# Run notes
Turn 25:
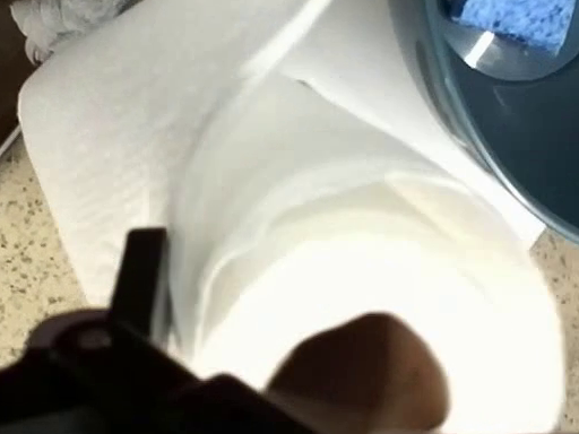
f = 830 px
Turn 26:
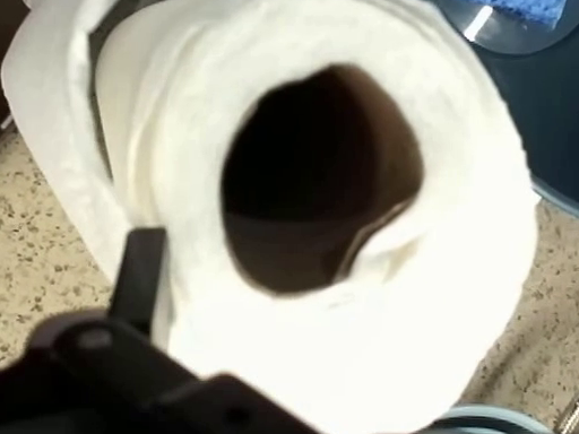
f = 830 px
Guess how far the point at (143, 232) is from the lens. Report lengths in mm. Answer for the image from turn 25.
150
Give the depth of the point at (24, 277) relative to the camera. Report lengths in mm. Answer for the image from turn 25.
410
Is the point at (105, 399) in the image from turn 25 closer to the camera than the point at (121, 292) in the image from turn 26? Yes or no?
yes
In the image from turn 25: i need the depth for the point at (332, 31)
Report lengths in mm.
444
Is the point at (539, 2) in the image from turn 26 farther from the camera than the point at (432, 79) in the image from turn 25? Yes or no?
yes
